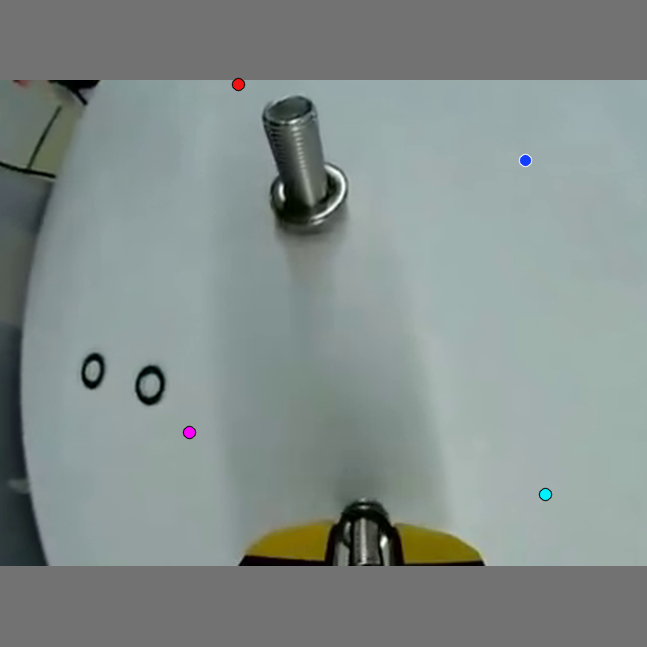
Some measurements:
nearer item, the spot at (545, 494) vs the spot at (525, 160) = The spot at (545, 494).
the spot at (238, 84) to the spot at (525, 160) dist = 20.3 centimetres.
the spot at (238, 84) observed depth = 21.8 centimetres.
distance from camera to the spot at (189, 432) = 14.6 centimetres.
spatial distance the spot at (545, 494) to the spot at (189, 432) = 16.1 centimetres.
